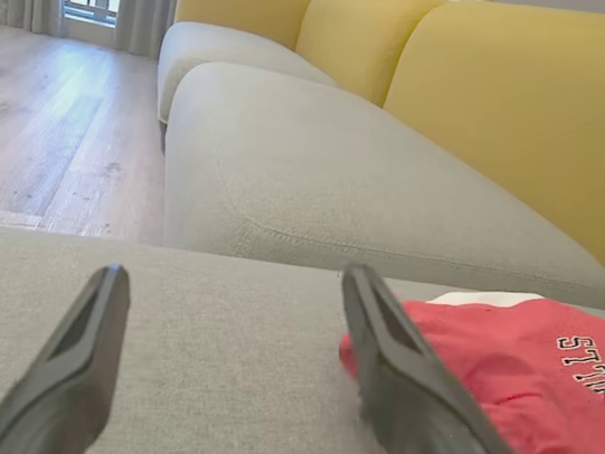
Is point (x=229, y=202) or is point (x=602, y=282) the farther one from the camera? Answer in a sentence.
Between point (x=602, y=282) and point (x=229, y=202), the one that lies farther from the camera is point (x=602, y=282).

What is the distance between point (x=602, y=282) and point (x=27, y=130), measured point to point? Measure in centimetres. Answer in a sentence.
The actual distance between point (x=602, y=282) and point (x=27, y=130) is close to 154.6 cm.

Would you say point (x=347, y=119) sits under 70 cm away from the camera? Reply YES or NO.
NO

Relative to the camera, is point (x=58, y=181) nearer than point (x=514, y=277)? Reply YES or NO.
NO

